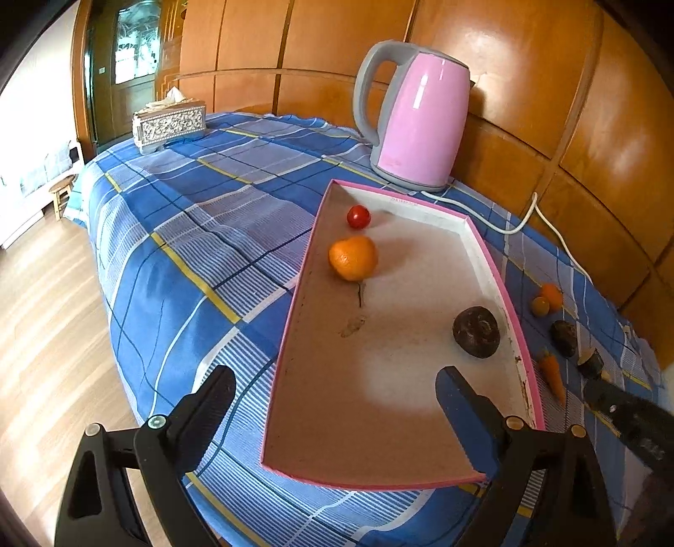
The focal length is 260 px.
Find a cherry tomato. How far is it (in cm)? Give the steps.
Pixel: (359, 217)
Edge pixels: (349, 226), (367, 208)
Span in pixels = sqrt((367 - 349)^2 + (226 - 208)^2) = 25 px
Actual span: about 2.8 cm
Distance = focal length * actual span / span in pixels = 260 * 2.8 / 25 = 29.1 cm
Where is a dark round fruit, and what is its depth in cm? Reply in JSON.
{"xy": [477, 331], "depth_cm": 18.1}
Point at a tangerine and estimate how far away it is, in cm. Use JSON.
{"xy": [352, 258], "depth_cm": 20.1}
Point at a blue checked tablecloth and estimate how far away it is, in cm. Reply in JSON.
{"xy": [202, 236], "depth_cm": 23.4}
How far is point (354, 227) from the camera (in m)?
0.277
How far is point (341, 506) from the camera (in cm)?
13.1
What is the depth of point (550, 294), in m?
0.252
